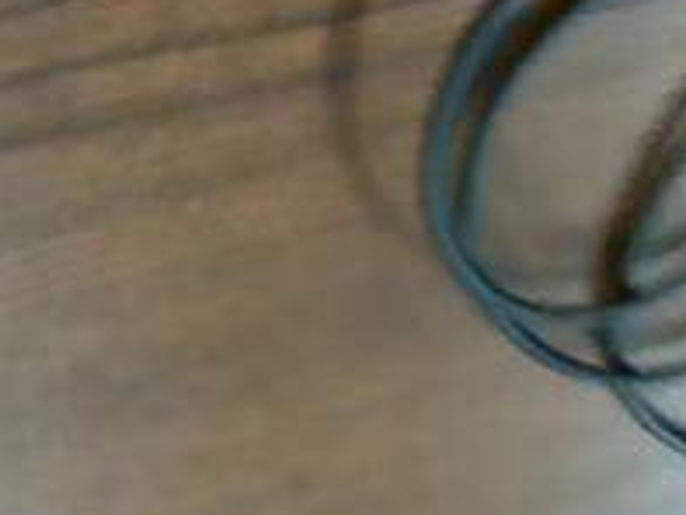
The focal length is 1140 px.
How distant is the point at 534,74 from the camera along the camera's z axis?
7.54 inches

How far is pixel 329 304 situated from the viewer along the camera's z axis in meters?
0.211

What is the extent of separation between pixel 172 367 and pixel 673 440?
0.107 meters

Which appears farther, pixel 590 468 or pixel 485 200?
pixel 590 468

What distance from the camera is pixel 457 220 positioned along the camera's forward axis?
20.4cm

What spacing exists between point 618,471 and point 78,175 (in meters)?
0.129

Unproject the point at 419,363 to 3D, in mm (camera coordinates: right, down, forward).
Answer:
(15, 20, 220)

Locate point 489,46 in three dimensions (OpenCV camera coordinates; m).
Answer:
(0.025, -0.035, 0.187)

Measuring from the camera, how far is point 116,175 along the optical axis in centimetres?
19.2

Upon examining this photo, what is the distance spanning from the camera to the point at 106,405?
21.6 centimetres

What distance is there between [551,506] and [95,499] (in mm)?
94

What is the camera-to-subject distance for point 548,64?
0.191m

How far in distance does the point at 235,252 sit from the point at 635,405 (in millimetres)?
90

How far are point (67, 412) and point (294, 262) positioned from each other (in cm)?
5.0

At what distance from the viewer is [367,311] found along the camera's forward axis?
212 mm

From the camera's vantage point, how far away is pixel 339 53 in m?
0.186

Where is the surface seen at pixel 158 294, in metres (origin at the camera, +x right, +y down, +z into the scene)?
(-0.031, 0.006, 0.205)

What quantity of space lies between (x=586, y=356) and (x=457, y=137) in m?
0.058

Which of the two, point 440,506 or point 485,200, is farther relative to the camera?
point 440,506

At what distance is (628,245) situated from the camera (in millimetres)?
212
